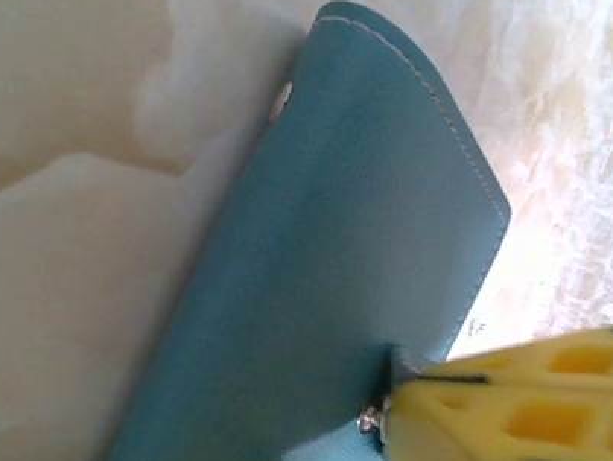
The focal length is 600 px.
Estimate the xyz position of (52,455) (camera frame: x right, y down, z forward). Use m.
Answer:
(-0.034, 0.030, 0.077)

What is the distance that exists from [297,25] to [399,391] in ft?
0.201

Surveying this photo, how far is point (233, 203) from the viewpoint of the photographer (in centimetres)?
8.5

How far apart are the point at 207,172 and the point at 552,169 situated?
16.4 centimetres

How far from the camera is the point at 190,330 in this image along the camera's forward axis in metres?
0.079

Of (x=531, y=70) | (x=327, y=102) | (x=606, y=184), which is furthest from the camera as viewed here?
(x=606, y=184)

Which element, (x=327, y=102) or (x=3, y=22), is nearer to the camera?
(x=3, y=22)

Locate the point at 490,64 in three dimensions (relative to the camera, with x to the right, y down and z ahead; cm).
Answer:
(4.6, -4.1, 15.4)

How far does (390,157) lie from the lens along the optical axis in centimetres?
9.4

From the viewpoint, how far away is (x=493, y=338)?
0.212 metres

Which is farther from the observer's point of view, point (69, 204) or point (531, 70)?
point (531, 70)

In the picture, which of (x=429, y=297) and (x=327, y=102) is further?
(x=429, y=297)

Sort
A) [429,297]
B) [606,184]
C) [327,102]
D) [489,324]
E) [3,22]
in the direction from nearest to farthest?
[3,22]
[327,102]
[429,297]
[489,324]
[606,184]

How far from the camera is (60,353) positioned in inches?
2.93

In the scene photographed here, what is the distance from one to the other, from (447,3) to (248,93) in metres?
0.061

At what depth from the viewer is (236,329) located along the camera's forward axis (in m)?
0.080

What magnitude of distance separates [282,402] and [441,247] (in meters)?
0.043

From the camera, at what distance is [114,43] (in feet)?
0.234

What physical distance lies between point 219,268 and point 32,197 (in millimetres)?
25

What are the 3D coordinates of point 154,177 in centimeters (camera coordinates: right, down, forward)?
(-2.0, -0.7, 8.0)

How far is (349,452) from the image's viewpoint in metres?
0.108

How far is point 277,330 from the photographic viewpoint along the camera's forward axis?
86 millimetres

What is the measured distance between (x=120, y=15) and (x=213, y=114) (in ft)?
0.063
